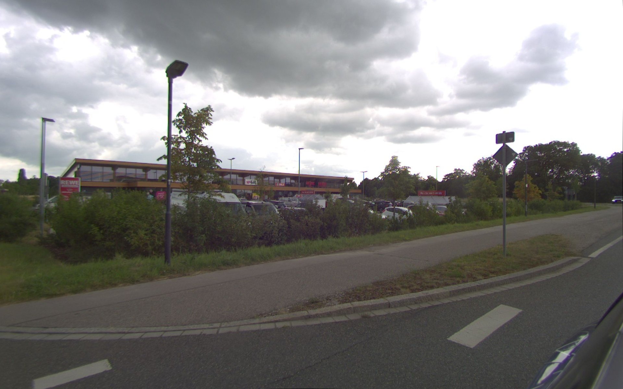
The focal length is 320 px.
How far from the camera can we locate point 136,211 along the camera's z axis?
1001 centimetres

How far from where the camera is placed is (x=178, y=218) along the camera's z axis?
996cm

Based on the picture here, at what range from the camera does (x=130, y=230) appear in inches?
344

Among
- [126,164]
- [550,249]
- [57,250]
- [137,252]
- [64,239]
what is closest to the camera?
[550,249]

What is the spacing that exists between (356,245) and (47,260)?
898cm

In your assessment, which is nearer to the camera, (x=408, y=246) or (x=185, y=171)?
(x=408, y=246)

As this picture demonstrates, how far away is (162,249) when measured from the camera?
9694 millimetres

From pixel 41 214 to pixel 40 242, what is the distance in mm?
1180

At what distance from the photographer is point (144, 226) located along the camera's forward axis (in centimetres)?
920

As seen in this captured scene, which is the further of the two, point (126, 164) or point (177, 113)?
point (126, 164)

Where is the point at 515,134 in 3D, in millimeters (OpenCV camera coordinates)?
(4998, -1307, 7719)

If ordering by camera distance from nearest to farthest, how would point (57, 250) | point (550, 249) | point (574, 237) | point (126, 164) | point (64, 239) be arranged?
point (550, 249) < point (64, 239) < point (574, 237) < point (57, 250) < point (126, 164)

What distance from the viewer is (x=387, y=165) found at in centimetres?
2120

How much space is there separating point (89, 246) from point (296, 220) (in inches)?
319

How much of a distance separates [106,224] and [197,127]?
4245mm

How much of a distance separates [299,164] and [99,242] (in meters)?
31.5

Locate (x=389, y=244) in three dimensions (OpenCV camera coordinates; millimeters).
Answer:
(2661, 1671, 10424)

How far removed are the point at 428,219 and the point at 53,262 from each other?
1860 centimetres

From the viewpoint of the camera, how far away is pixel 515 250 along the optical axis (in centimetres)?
849

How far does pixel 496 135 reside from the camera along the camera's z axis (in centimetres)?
799

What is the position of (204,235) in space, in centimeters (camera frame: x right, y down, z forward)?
(-286, 121, 898)

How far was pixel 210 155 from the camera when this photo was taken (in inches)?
487
